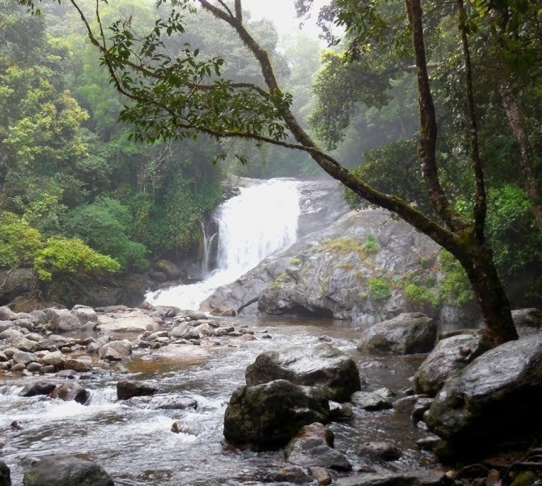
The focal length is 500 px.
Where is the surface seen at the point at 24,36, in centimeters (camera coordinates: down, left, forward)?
(-1005, 1197, 2448)

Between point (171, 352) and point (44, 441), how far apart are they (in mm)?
6654

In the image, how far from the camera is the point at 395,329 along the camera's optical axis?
12344 mm

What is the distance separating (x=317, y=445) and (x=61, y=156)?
22793mm

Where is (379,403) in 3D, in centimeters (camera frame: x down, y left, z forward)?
(235, -160, 740)

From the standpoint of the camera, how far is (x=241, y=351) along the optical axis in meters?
12.8

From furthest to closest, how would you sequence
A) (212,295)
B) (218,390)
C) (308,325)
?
(212,295), (308,325), (218,390)

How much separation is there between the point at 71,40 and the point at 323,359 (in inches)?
1248

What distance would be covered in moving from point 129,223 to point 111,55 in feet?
78.0

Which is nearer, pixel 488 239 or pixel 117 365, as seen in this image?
pixel 117 365

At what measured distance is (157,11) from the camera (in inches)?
1572

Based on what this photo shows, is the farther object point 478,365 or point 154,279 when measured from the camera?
point 154,279

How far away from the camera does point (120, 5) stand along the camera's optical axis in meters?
36.0

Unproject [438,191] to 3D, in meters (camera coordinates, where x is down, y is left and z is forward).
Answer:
(-0.72, -2.36, 7.07)

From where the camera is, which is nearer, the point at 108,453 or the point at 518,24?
the point at 518,24

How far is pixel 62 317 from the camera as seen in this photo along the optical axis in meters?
17.5

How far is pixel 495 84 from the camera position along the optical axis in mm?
7926

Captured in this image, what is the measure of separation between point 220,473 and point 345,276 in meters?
17.1

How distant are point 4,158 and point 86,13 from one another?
21.9m

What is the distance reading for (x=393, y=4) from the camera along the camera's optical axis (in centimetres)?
1486

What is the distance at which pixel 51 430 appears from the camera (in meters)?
6.60

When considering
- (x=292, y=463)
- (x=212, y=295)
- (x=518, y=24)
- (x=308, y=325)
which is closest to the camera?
(x=518, y=24)

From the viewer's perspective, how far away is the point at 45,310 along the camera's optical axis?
18.5 meters
